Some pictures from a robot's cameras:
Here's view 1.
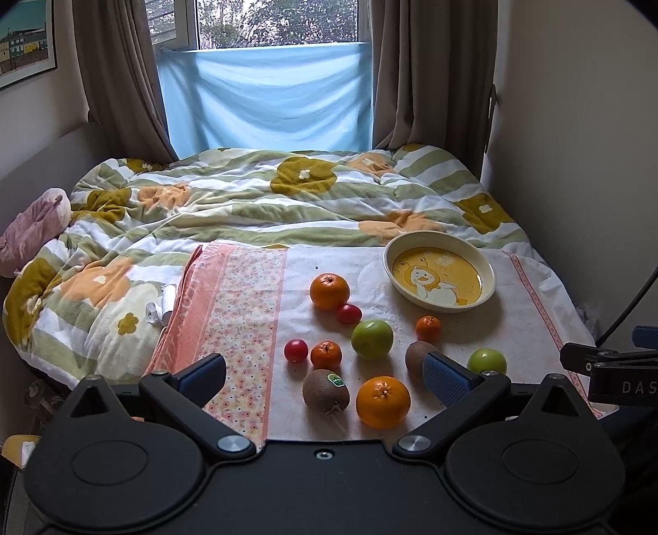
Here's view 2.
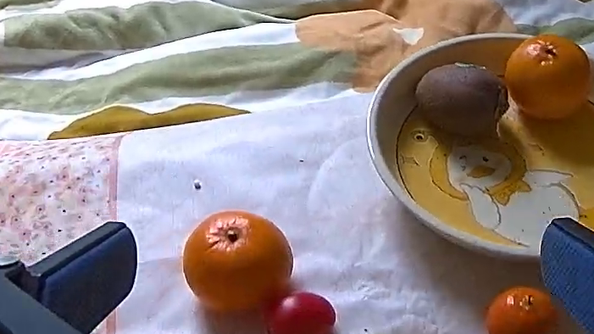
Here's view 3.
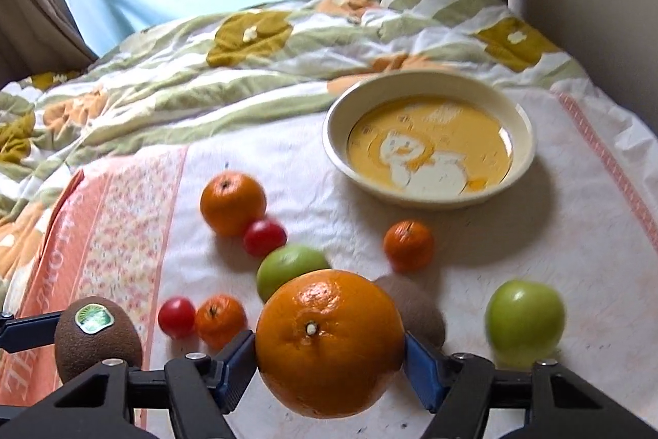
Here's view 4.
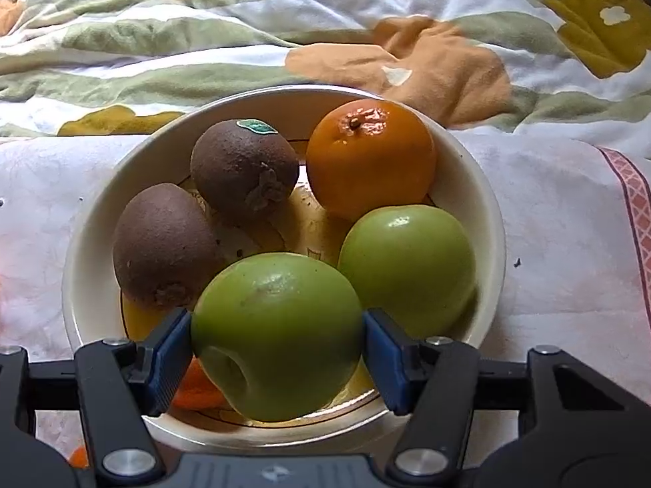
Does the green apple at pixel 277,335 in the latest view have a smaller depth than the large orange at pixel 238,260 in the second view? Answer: yes
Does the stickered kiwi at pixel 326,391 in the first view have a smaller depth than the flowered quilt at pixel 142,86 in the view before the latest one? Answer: yes
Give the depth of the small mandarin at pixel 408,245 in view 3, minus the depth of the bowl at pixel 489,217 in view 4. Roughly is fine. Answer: 0.07 m
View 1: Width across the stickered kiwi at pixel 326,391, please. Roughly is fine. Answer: roughly 0.05 m
